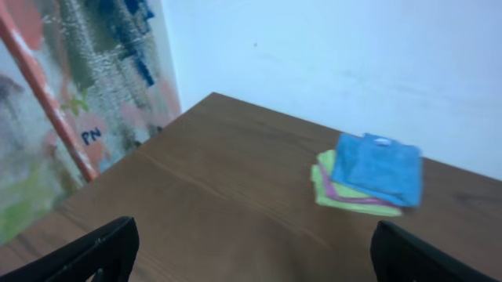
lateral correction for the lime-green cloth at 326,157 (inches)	right by 5.9
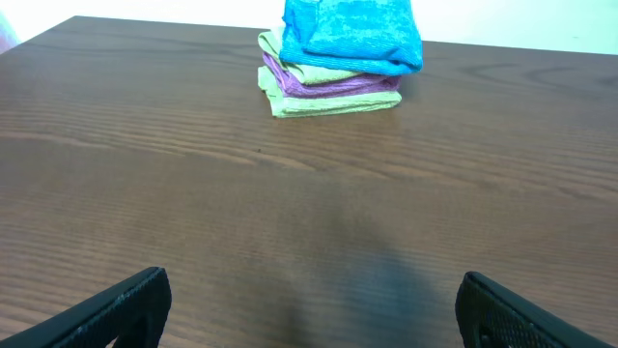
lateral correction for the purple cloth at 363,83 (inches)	right by 2.4
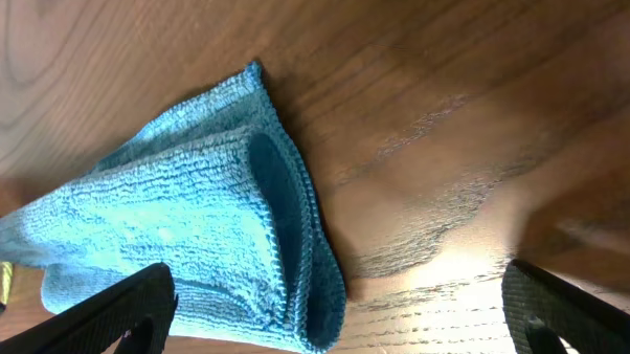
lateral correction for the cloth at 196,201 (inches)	left by 2.2
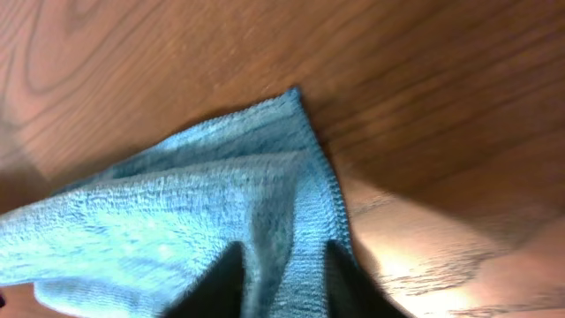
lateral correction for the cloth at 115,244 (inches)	left by 4.1
